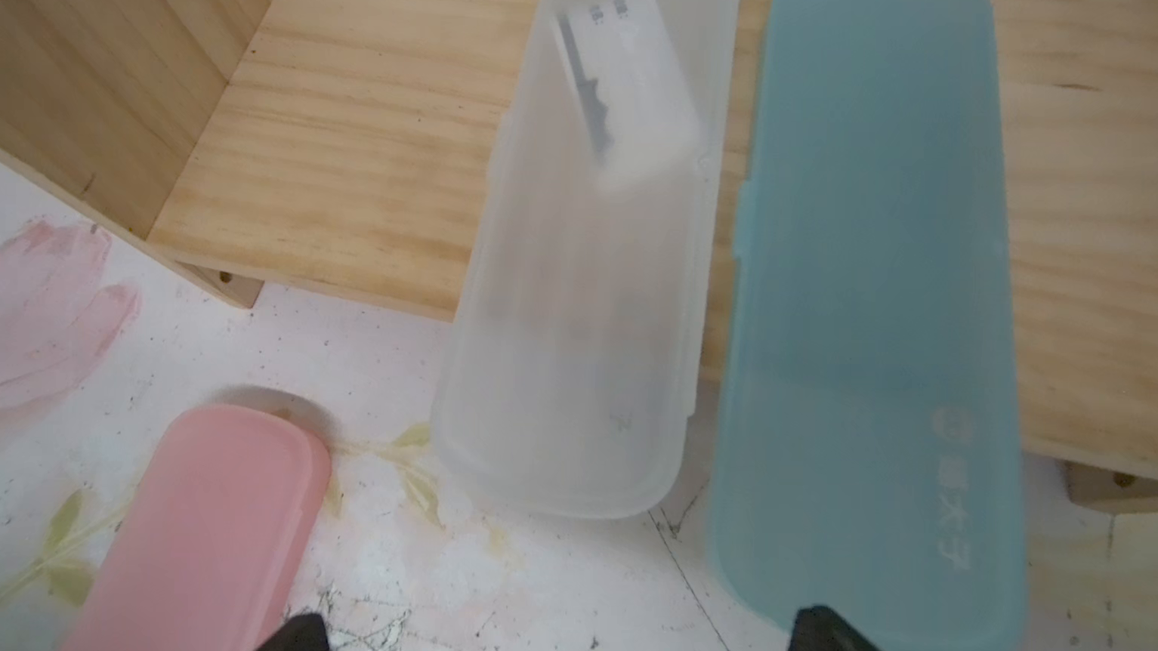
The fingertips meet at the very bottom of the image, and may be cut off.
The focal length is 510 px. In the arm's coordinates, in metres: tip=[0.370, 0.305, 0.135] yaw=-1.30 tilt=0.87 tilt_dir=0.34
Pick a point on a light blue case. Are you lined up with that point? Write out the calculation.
Light blue case: at (866, 479)
Spot straight below the gripper: (580, 607)
Gap right in the image ≈ 0.077 m
Gap up in the image ≈ 0.031 m
Image right, in the arm's axes = (cos(yaw), sin(yaw)) = (cos(-1.30), sin(-1.30)) = (0.267, -0.964)
Image up, in the arm's axes = (-sin(yaw), cos(yaw)) = (0.964, 0.267)
Move = gap right × image right + gap up × image up = 0.077 × (0.267, -0.964) + 0.031 × (0.964, 0.267) = (0.050, -0.066) m
New position = tip + move = (0.370, 0.305) + (0.050, -0.066) = (0.420, 0.239) m
Distance to move = √(0.050² + (-0.066)²) = 0.083 m
Lined up (within 0.02 m)? 0.083 ≥ 0.02, so no
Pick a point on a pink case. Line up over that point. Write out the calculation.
Pink case: at (191, 589)
Spot straight below the gripper: (580, 607)
Gap right in the image ≈ -0.155 m
Gap up in the image ≈ 0.005 m
Image right, in the arm's axes = (cos(yaw), sin(yaw)) = (cos(-1.30), sin(-1.30)) = (0.267, -0.964)
Image up, in the arm's axes = (-sin(yaw), cos(yaw)) = (0.964, 0.267)
Move = gap right × image right + gap up × image up = -0.155 × (0.267, -0.964) + 0.005 × (0.964, 0.267) = (-0.037, 0.151) m
New position = tip + move = (0.370, 0.305) + (-0.037, 0.151) = (0.333, 0.456) m
Distance to move = √((-0.037)² + 0.151²) = 0.155 m
Lined up before moving (within 0.02 m)? 0.155 ≥ 0.02, so no
